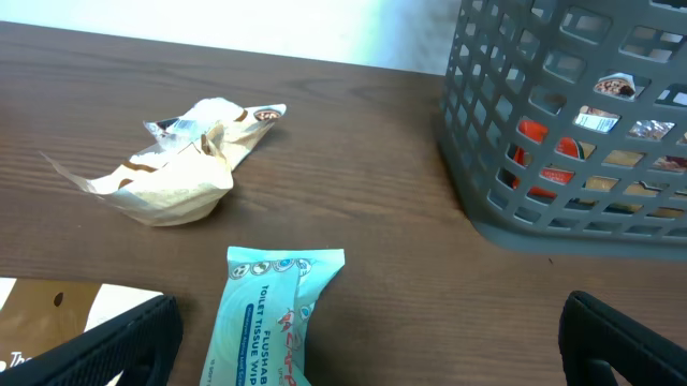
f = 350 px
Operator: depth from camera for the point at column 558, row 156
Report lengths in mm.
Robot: approximately 228 millimeters
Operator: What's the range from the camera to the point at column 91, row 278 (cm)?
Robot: approximately 24.0 centimeters
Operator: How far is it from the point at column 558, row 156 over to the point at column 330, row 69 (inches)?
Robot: approximately 15.9 inches
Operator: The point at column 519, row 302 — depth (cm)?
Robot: approximately 27.4 centimeters
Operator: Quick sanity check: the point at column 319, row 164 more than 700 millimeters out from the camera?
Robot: nope
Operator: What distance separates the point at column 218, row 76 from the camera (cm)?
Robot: approximately 48.4 centimeters
